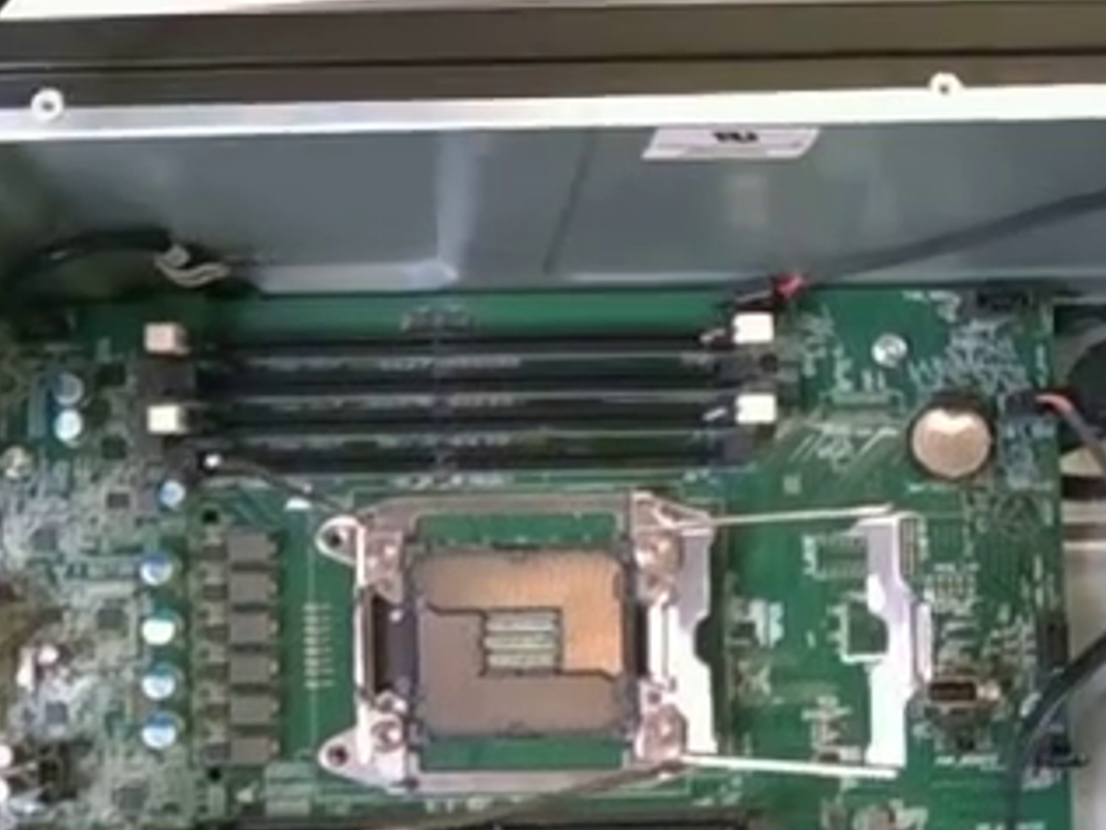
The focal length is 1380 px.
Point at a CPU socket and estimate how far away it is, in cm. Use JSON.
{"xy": [526, 660], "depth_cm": 35.6}
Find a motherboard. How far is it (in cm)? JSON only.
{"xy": [456, 667], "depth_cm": 35.5}
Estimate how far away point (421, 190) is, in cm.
26.9
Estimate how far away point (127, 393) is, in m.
0.360
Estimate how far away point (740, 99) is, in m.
0.209
